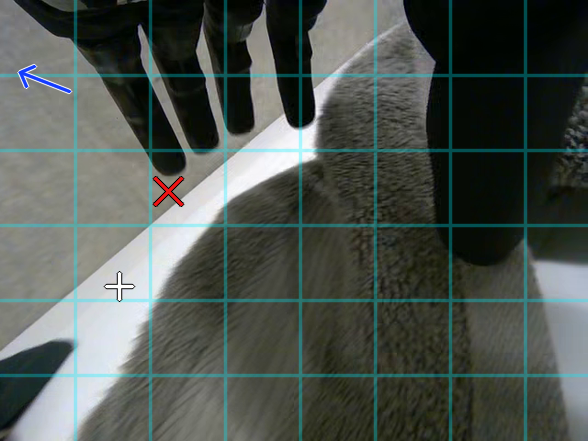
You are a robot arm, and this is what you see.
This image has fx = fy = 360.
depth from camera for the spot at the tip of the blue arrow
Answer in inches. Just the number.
18.6
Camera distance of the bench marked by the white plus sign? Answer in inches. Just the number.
14.1
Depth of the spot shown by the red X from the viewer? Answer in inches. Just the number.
23.0
